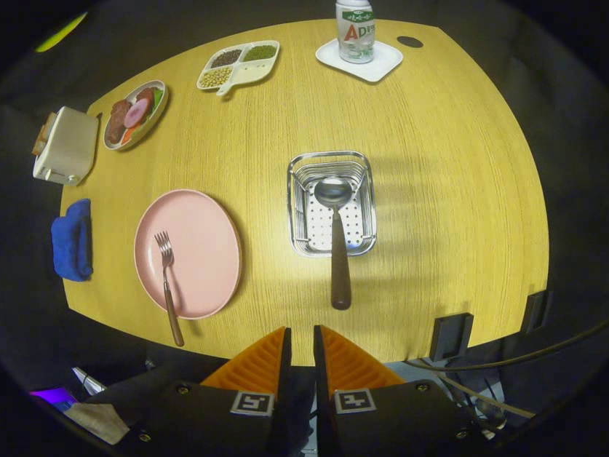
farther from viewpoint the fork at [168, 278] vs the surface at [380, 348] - the fork at [168, 278]
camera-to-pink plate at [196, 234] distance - 31.9 cm
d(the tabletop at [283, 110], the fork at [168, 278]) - 35.3 cm
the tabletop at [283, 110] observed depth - 31.9 cm
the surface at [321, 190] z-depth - 27.5 cm
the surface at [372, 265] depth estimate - 28.0 cm
